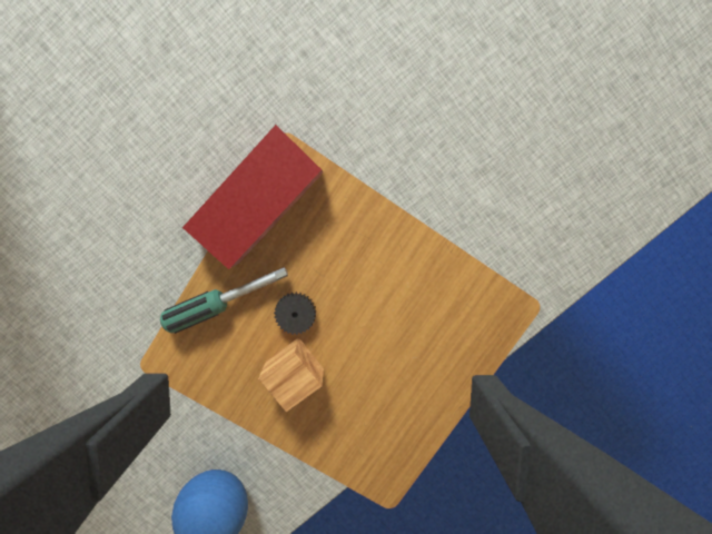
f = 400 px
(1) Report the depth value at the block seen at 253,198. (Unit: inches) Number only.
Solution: 12.9
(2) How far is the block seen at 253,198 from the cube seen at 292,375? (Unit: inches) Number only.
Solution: 6.1
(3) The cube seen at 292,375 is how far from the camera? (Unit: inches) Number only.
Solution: 13.6
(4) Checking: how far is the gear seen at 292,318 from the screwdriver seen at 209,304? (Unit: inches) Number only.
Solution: 2.9
